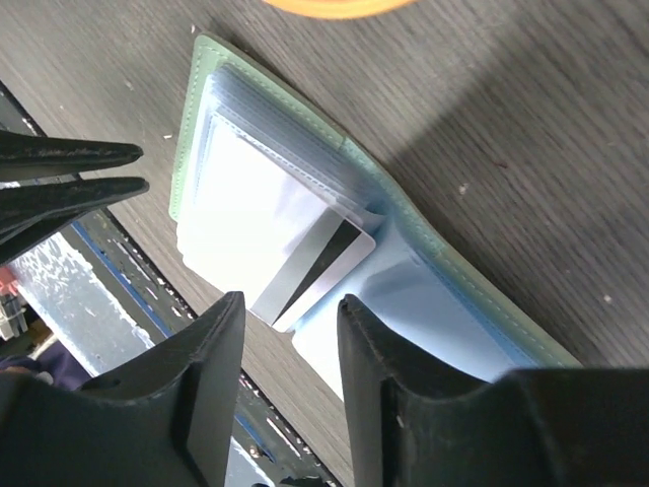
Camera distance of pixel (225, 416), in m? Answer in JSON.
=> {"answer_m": 0.108}
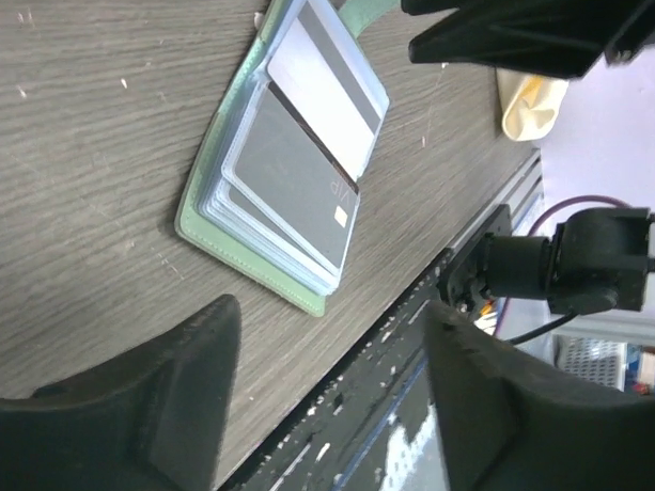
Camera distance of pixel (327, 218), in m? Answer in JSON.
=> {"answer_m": 0.238}
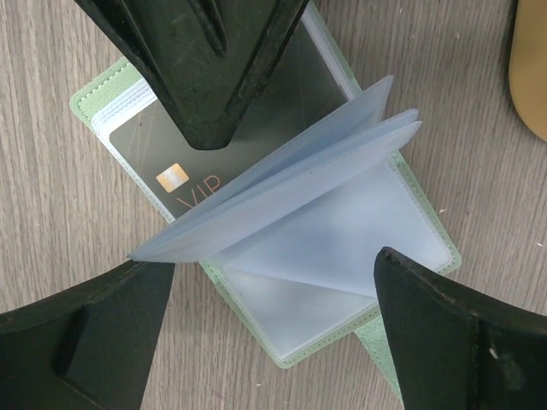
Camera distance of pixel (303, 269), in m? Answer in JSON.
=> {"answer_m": 0.165}
